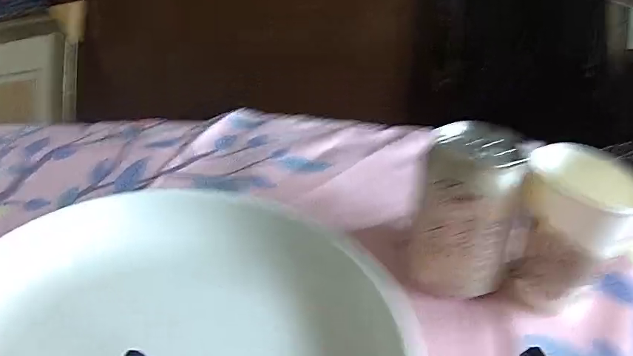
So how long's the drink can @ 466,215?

Probably 10.5 cm.

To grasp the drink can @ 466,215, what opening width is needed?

Somewhere near 5.2 cm.

